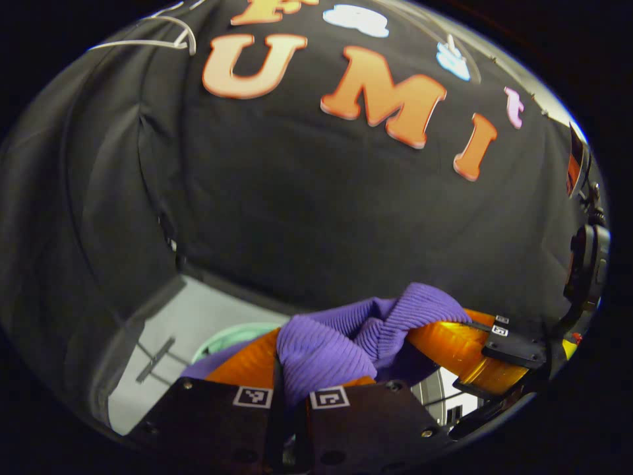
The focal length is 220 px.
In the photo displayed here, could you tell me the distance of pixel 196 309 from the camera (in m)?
0.741

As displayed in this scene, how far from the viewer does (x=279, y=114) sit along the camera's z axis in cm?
50.7

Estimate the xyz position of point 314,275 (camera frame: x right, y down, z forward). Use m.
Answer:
(-0.005, 0.184, 0.888)

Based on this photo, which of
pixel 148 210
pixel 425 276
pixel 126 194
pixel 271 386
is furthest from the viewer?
pixel 425 276

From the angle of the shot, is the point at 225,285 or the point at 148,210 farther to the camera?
the point at 225,285

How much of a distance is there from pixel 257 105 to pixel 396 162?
0.468 metres

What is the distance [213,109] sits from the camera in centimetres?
48.5

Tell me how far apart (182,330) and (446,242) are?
3.620 feet

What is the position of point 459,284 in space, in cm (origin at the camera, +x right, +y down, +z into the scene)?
(62.5, 22.4, 74.0)

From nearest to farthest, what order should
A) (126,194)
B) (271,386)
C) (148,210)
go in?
(271,386), (126,194), (148,210)

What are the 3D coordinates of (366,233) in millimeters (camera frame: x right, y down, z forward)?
(185, -18, 767)

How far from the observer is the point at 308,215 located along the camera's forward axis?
728mm

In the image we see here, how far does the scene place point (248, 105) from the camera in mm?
484

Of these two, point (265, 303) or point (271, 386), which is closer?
point (271, 386)

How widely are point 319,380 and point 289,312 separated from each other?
33.60 inches

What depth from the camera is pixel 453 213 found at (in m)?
0.660

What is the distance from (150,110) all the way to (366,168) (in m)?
0.793

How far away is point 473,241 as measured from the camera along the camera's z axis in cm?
64.8

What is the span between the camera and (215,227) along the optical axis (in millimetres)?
772

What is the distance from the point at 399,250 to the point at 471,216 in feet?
1.102

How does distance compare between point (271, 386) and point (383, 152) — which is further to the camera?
point (383, 152)

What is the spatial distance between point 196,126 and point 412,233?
890 millimetres

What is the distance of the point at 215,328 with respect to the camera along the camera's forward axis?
695mm
